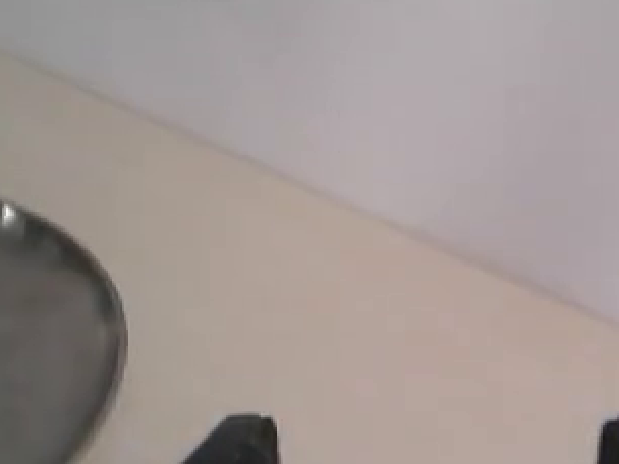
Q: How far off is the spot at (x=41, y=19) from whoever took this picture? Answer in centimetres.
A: about 70.3 centimetres
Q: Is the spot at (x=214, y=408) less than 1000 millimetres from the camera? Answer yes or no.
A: yes
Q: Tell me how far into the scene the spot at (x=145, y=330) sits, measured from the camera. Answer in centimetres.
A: about 55.4 centimetres
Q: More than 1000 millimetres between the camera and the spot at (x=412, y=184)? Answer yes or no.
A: no
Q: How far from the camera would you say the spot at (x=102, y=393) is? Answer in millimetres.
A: about 503 millimetres
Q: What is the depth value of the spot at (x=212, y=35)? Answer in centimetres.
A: about 63.2 centimetres
